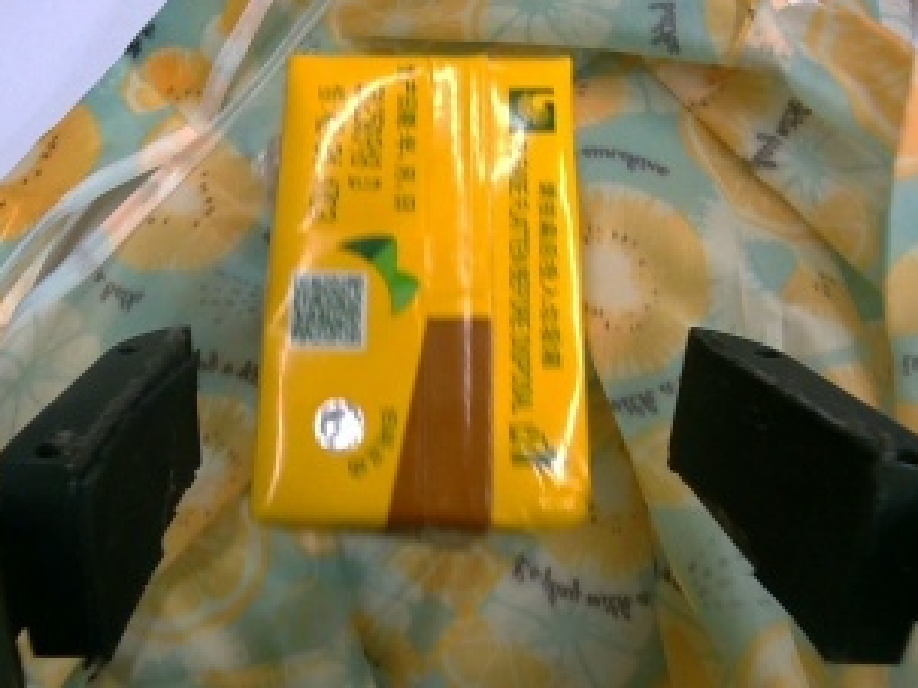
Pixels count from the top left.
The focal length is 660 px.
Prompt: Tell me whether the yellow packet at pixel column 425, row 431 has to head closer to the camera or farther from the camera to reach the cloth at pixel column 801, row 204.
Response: farther

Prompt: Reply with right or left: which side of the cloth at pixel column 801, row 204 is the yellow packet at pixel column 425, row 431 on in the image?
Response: left

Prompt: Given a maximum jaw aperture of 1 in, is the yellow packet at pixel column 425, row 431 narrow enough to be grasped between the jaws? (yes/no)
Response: no

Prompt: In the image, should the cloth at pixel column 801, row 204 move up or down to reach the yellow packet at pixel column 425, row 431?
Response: down

